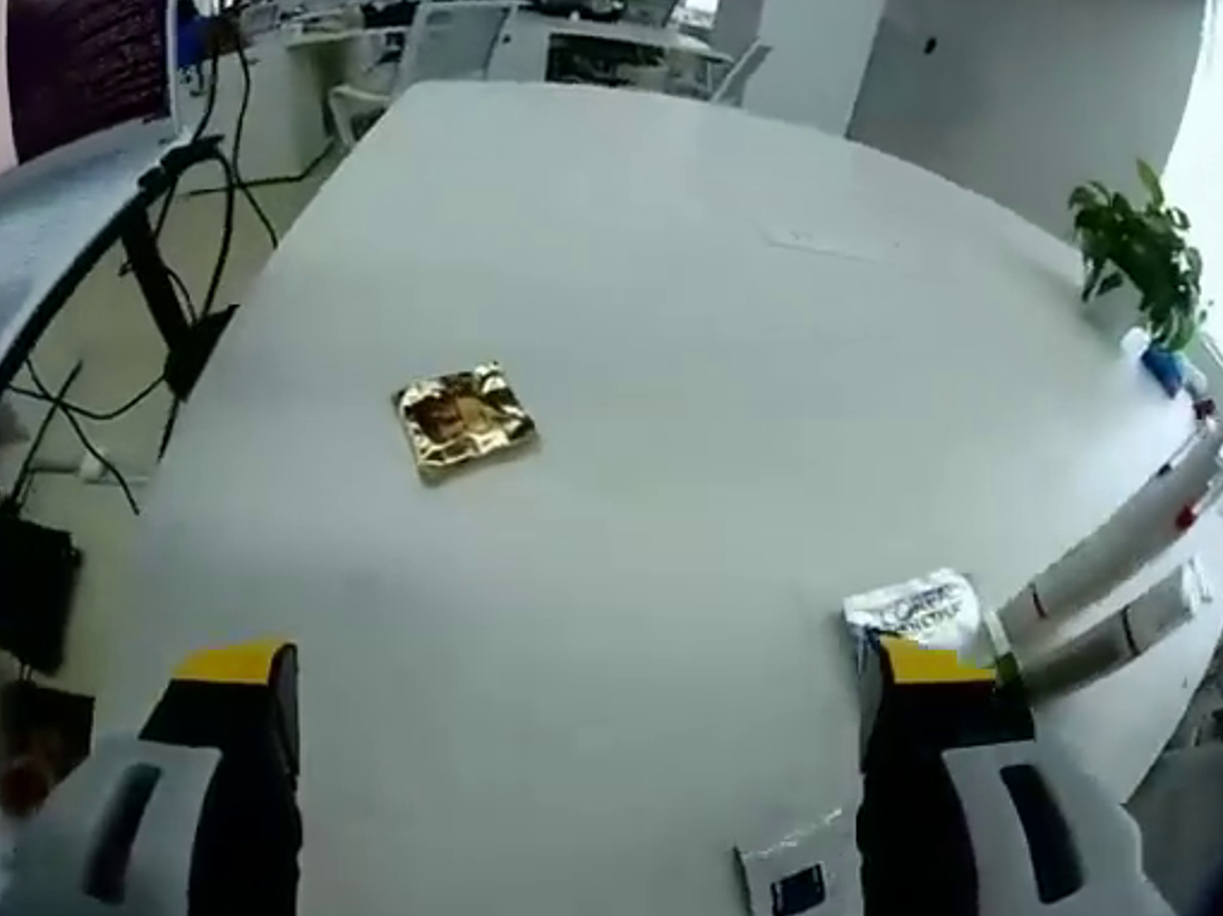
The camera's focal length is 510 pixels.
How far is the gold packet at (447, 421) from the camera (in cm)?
27.5
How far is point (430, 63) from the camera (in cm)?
124.0
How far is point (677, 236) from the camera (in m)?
0.42
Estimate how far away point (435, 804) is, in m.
0.14
